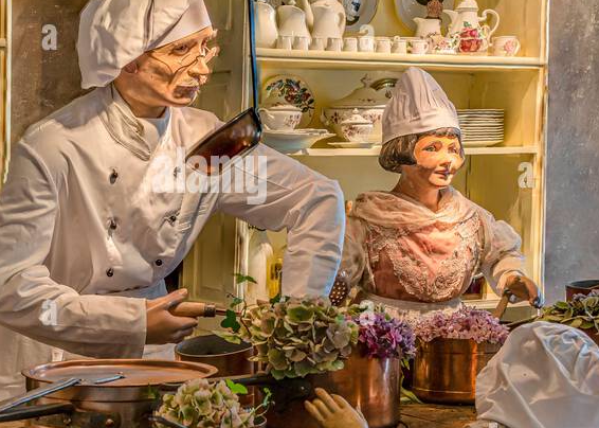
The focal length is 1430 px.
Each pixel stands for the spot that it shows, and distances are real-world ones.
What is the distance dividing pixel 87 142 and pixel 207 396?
120 cm

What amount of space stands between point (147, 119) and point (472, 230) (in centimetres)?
131

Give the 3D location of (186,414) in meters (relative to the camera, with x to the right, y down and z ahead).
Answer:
(-0.20, 0.36, 2.57)

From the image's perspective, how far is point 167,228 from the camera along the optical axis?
371 cm

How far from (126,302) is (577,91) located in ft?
10.2

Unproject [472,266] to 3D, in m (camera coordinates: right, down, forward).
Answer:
(0.55, 0.17, 4.59)

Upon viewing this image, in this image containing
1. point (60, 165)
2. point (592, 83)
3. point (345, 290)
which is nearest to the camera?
point (60, 165)

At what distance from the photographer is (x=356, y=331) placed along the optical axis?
2.82 m

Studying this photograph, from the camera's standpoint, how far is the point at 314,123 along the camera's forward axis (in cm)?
528

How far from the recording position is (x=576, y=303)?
3.27m

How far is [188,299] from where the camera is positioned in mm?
4956

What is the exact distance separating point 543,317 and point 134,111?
1.18 metres

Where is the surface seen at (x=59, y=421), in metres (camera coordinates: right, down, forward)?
(-0.47, 0.40, 2.77)

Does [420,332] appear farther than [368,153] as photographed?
No

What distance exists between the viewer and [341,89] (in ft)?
17.7

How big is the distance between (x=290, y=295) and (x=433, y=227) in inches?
31.5

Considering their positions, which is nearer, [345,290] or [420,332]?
[420,332]

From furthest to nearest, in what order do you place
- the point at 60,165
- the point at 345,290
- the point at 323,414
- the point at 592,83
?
1. the point at 592,83
2. the point at 345,290
3. the point at 60,165
4. the point at 323,414

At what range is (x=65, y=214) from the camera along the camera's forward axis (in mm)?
3638

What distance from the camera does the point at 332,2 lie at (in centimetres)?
507

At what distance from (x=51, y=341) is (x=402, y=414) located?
35.2 inches

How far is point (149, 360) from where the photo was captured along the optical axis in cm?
305

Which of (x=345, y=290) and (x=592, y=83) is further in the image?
(x=592, y=83)
